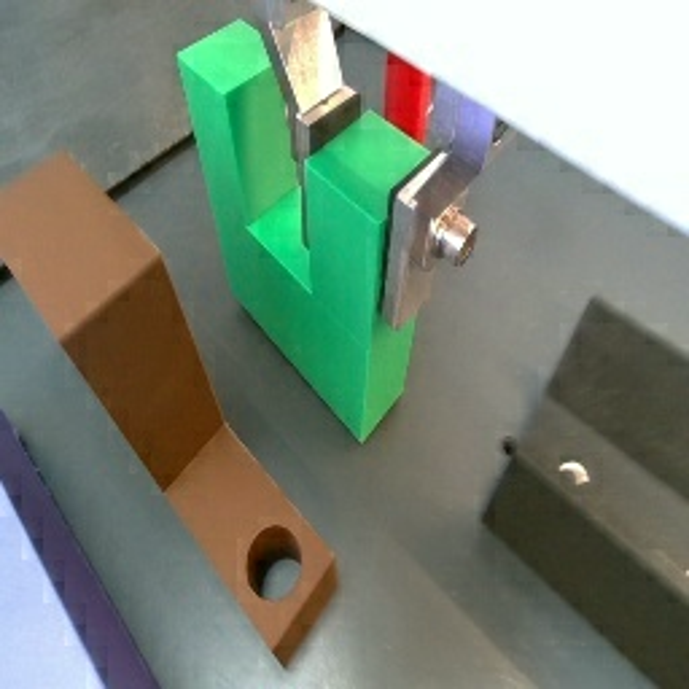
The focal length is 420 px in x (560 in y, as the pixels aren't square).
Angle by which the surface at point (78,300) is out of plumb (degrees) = 89°
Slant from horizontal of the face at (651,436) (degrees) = 51°
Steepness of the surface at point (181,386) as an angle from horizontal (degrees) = 89°
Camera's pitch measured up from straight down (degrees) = 38°
